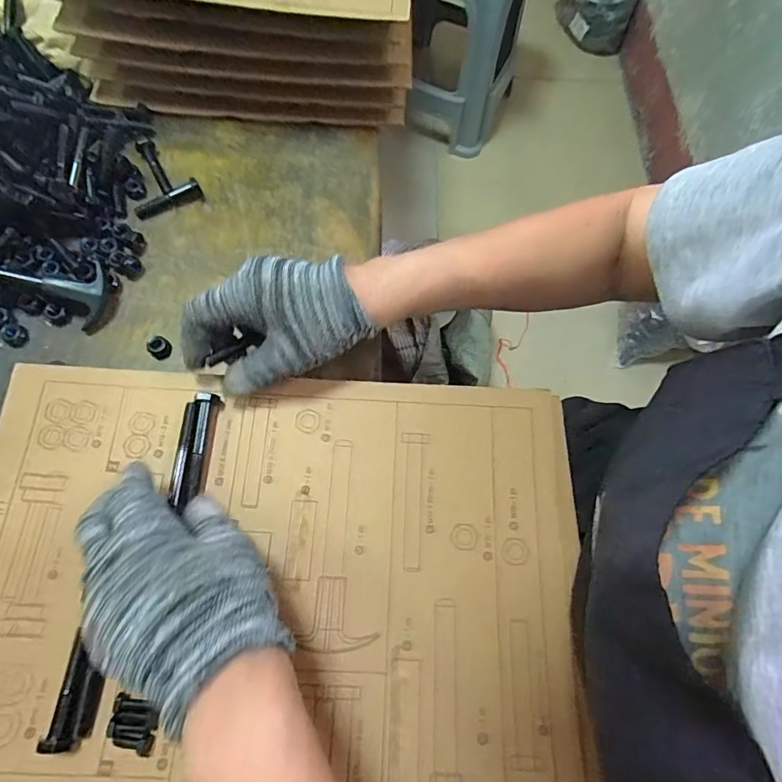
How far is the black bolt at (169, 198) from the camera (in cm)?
42.1
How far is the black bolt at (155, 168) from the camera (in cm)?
43.0
